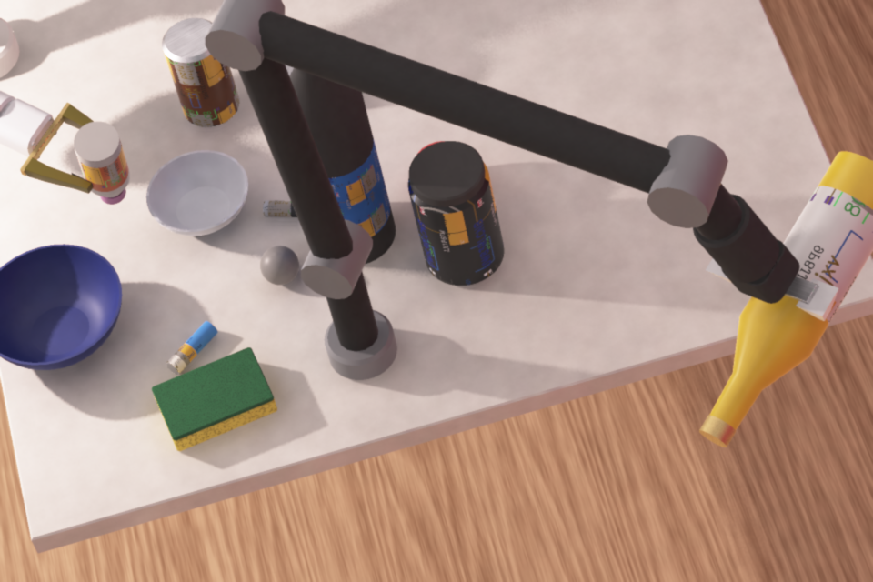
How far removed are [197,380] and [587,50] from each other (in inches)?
23.92

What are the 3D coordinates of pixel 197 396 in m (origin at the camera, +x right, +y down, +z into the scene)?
(-0.252, 0.112, 3.073)

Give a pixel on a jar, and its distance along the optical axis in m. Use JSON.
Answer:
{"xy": [456, 213], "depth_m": 3.036}

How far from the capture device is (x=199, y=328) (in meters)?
3.139

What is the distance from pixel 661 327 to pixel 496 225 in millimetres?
207

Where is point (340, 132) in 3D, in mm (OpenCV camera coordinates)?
(-99, -164, 3005)

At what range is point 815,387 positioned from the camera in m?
4.082

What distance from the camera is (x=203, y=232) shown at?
320.0 cm

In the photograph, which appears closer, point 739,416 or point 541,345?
point 739,416

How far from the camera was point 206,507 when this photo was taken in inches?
161.71

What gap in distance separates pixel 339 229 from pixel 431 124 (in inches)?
15.67

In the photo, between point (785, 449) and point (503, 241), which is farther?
point (785, 449)

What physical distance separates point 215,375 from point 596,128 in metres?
0.661

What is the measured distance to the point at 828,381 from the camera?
4085mm

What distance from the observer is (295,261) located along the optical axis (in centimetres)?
315.8

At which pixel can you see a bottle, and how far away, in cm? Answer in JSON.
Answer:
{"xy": [782, 325], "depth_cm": 272.0}

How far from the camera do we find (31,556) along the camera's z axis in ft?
13.452

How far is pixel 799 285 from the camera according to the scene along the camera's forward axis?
106.17 inches

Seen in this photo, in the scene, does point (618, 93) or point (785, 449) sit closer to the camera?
point (618, 93)
